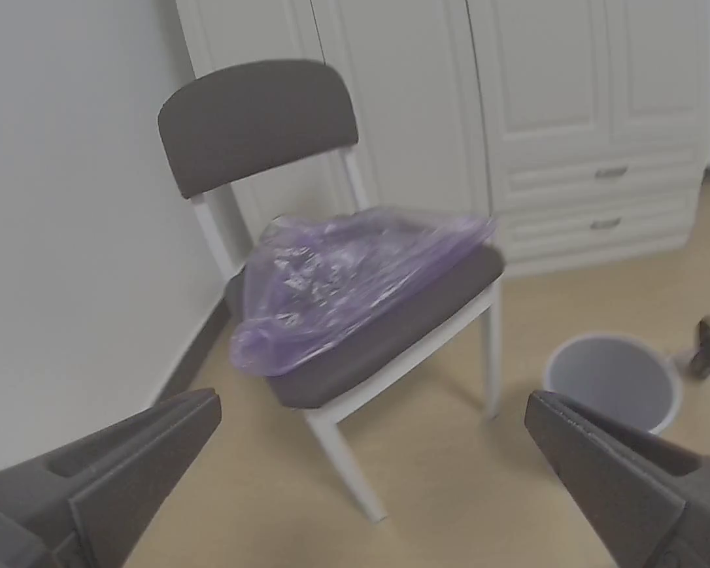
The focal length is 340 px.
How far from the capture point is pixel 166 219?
1.015m

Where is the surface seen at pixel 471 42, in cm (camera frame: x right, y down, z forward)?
(30.0, -61.4, 70.2)

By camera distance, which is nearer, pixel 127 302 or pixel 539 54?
pixel 539 54

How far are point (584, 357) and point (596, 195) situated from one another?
0.611m

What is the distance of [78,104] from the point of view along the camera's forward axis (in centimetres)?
66.2

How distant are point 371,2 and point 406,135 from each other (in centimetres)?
37.2

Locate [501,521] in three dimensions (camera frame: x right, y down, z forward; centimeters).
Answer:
(26.4, 45.3, 54.1)

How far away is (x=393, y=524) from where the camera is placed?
23.43 inches

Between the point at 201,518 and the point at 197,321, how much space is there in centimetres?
64.6

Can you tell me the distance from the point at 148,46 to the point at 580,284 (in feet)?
5.527

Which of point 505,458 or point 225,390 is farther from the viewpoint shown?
point 225,390

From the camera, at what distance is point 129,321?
2.769ft

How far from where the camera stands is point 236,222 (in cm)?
129.8

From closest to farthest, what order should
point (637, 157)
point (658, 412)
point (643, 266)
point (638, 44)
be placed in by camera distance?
point (658, 412), point (638, 44), point (637, 157), point (643, 266)

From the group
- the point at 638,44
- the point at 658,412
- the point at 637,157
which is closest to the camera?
the point at 658,412

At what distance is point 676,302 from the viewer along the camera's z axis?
0.779 m

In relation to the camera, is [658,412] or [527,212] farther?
[527,212]

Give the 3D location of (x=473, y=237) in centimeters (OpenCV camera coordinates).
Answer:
(18.1, -6.8, 49.7)

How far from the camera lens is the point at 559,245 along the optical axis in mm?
1010

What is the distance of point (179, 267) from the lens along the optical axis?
1070mm

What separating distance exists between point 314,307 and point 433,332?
0.169 meters

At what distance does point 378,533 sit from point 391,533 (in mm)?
26

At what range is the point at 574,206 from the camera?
0.920m
